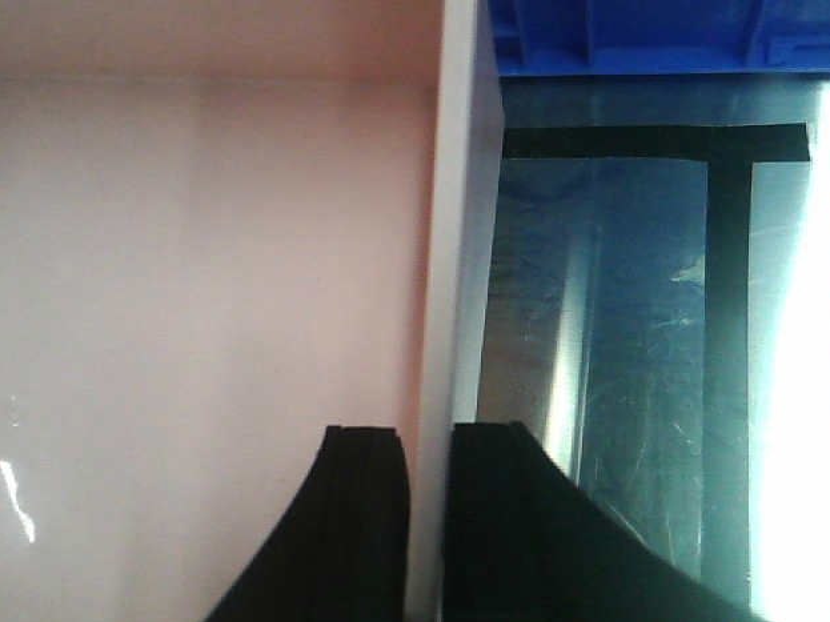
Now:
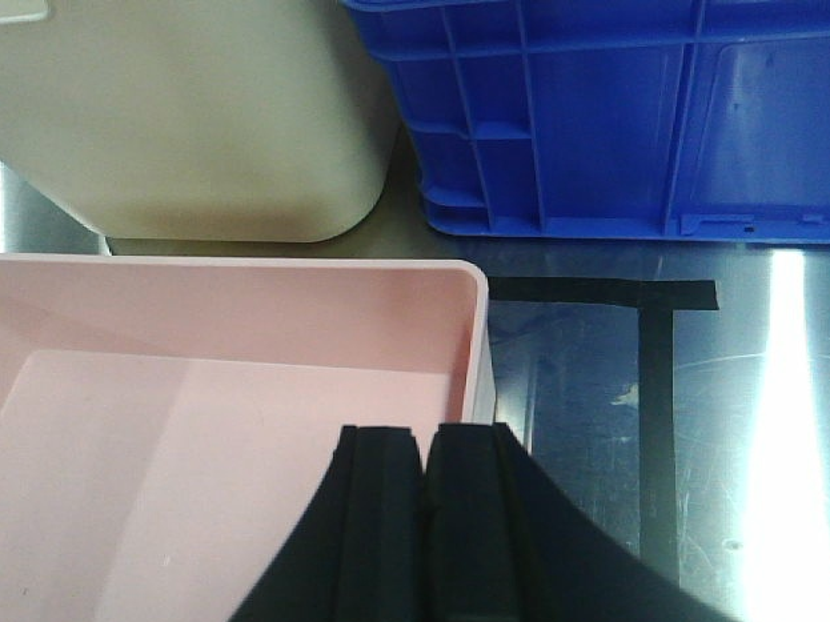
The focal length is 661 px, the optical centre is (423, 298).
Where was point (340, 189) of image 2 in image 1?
hidden
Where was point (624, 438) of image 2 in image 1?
[686, 321]
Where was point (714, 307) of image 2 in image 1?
[805, 157]
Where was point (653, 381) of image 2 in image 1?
[724, 251]
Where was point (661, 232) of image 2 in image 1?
[742, 63]
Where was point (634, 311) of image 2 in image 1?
[703, 165]
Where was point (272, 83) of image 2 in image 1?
out of view
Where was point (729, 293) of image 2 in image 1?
[825, 140]
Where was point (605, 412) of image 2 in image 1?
[664, 290]
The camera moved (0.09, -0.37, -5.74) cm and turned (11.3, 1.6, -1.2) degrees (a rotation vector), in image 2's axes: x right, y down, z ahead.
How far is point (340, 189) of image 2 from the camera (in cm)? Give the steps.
In image 1: hidden, so can't triangulate
Depth ≈ 37.6 cm
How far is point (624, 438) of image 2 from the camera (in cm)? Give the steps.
In image 1: (686, 321)
Lens distortion: small
With the camera's turn undone = (686, 321) rotated by (-11.3, -1.6, 1.2) degrees = (670, 459)
Shift in x = 670 - 624 = 46 px
Pixels from centre = 670 - 423 = 247 px
Depth = (focal length × move right - pixels from centre × move ahead) / shift = (661 × 0.09 - 247 × (-5.74)) / 46 = (59.49 - (-1417.78)) / 46 = 1477.27 / 46 = 32.1 cm
